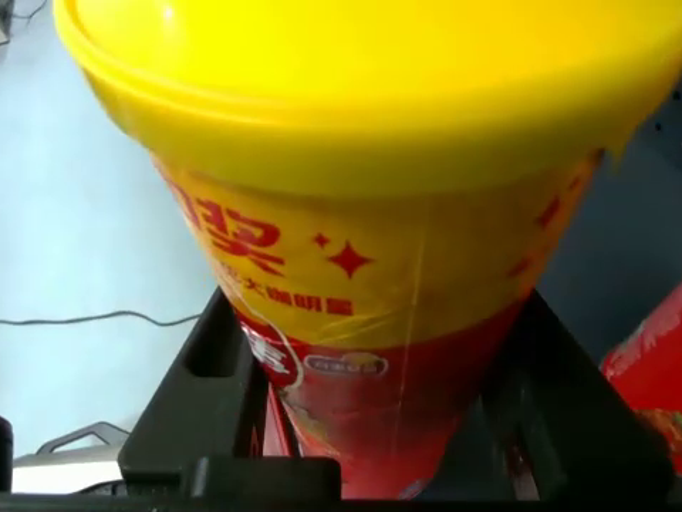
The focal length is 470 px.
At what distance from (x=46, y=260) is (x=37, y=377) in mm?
402

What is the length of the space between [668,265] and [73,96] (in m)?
2.23

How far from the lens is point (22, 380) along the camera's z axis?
4.072 feet

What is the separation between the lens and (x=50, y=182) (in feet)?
5.44

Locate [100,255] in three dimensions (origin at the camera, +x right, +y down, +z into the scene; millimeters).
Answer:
(-763, -1, 1461)

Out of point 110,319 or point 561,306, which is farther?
point 110,319

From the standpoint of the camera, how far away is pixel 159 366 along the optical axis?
123.5 centimetres

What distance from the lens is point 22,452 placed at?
1.12m

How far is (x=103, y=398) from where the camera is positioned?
1.19 m

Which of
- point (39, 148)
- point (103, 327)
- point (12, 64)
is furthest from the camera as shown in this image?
point (12, 64)

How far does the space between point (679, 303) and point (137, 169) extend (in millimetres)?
1735

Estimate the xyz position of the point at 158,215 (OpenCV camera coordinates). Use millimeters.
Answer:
(-602, -132, 1526)

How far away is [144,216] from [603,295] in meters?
1.50

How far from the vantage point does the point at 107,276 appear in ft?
4.64

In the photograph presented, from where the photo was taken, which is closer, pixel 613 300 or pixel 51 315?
pixel 613 300

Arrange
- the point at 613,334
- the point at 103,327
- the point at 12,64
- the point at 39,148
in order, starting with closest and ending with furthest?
the point at 613,334, the point at 103,327, the point at 39,148, the point at 12,64

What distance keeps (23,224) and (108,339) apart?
1.988 ft

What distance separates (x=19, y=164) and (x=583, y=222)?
6.588 ft

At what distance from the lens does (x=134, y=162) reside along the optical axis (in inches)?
65.89

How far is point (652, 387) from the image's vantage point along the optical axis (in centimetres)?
18.4

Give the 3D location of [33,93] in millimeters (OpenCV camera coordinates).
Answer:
(-1328, -703, 1979)

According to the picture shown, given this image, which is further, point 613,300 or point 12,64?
point 12,64

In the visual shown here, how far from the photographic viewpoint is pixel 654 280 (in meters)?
0.26
